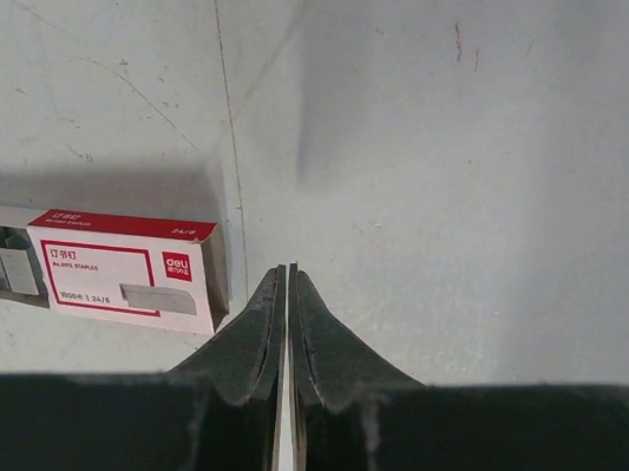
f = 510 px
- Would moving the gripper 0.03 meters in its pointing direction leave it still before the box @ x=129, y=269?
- No.
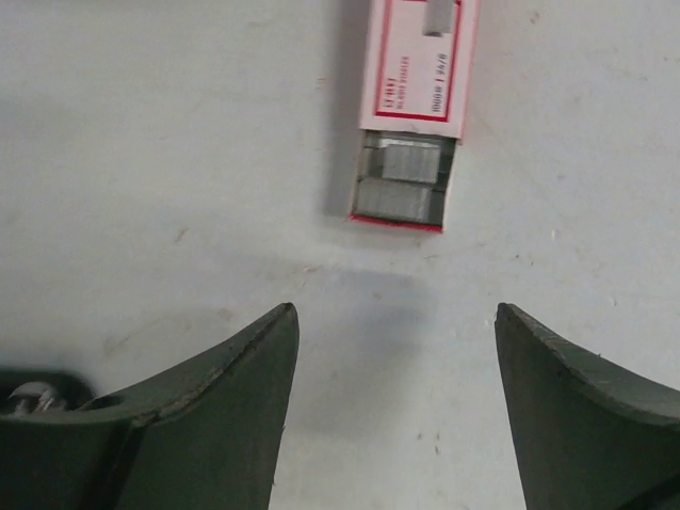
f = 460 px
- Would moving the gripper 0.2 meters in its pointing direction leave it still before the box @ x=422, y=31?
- No.
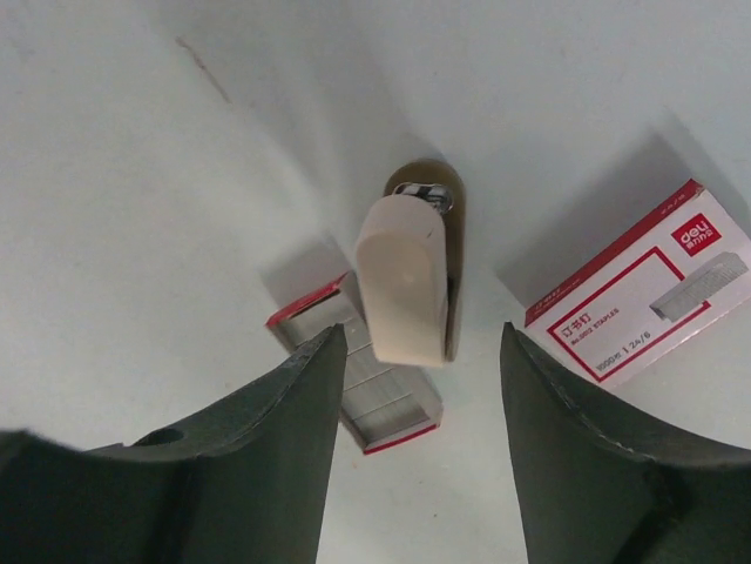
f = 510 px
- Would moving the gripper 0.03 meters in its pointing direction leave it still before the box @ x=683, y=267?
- No.
